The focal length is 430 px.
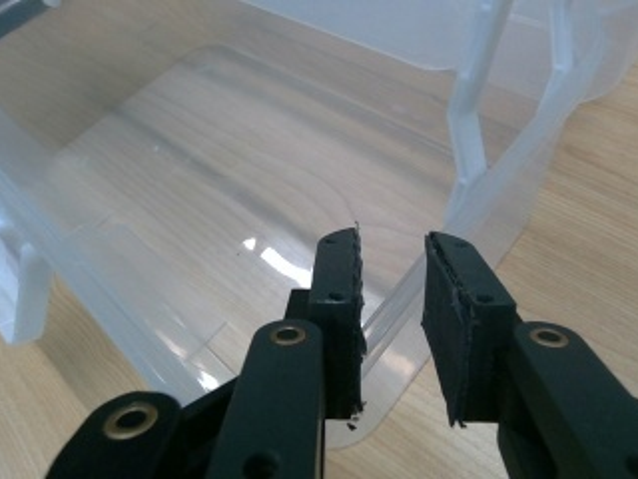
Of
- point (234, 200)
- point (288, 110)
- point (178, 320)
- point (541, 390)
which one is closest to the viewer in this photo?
point (541, 390)

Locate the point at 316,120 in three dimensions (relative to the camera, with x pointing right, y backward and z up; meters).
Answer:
(-0.001, -0.295, 0.080)

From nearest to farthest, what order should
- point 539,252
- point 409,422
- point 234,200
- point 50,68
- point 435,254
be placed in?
point 435,254 < point 409,422 < point 539,252 < point 234,200 < point 50,68

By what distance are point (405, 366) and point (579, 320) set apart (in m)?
0.081

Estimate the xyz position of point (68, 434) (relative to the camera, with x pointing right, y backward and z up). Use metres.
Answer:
(-0.119, -0.216, -0.093)

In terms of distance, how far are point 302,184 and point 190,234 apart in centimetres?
7.3

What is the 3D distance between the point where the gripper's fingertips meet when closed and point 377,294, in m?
0.106

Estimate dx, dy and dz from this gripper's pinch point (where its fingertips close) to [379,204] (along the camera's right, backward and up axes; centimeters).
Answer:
(1.7, -13.4, 2.8)

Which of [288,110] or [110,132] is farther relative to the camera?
[110,132]

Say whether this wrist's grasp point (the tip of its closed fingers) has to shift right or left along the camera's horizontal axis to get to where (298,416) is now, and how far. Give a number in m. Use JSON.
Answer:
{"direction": "left", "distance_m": 0.021}

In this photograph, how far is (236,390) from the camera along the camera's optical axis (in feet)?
0.201

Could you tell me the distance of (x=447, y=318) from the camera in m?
0.084

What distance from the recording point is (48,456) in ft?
0.697

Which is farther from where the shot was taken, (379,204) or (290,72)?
(290,72)

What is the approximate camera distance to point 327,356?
7.9 cm

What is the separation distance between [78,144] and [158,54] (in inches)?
4.22

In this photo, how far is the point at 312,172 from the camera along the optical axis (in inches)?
10.65

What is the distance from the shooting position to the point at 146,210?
0.934 ft

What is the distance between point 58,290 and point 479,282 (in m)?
0.263

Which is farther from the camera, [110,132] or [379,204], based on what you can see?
[110,132]

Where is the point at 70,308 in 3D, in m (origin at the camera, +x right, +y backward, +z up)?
(-0.141, -0.257, -0.039)

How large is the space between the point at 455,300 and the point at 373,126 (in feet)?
0.710

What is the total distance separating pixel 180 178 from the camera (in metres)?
0.294

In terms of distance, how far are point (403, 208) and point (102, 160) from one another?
0.220m

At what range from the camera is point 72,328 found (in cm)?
24.9

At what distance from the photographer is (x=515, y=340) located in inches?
2.74

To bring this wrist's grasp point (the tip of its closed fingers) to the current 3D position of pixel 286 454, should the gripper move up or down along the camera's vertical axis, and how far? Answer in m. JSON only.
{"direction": "down", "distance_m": 0.016}
